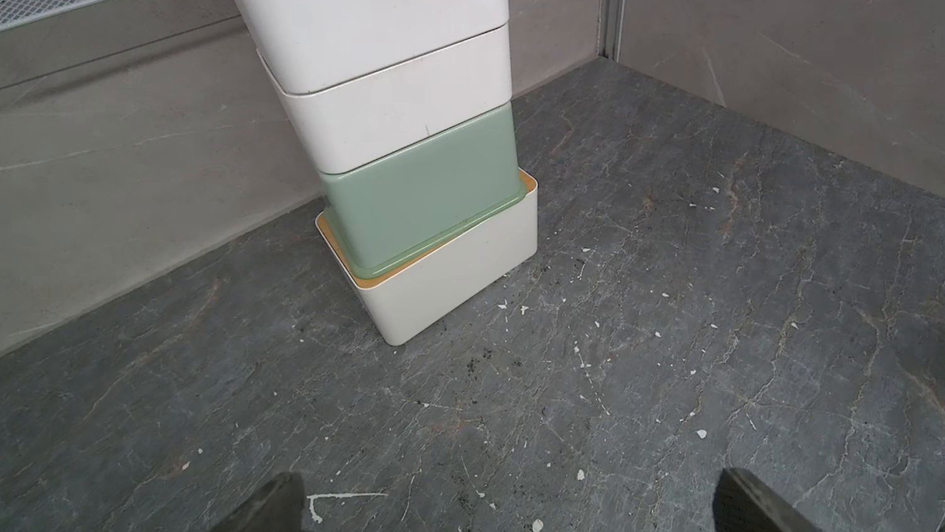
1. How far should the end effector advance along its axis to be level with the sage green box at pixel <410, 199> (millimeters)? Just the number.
285
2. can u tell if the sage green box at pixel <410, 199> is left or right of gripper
left
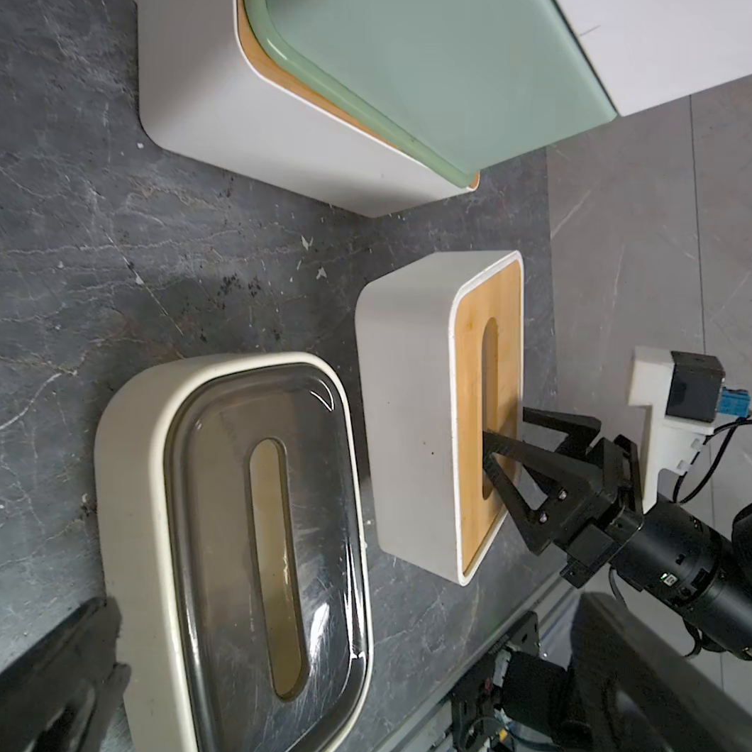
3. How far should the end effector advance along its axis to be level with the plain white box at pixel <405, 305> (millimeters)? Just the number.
183
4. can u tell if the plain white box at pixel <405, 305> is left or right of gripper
right
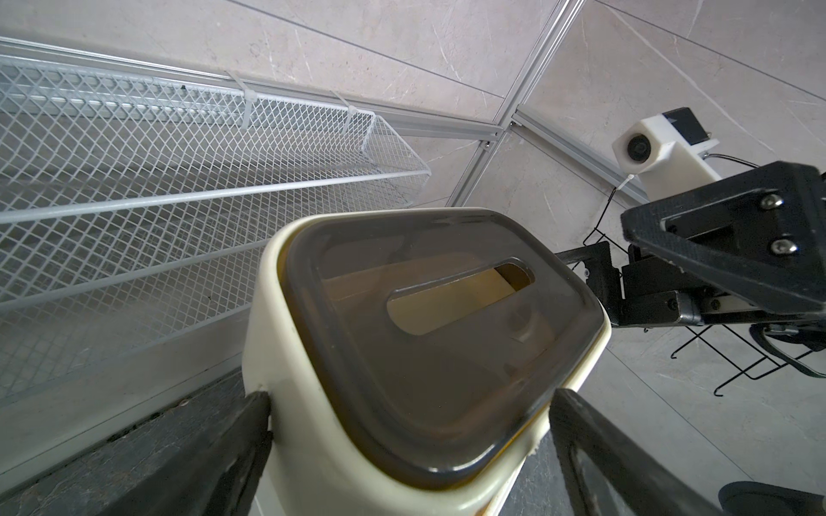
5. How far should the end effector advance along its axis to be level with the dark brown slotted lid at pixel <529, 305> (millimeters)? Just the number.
59
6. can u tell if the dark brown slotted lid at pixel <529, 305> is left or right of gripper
right
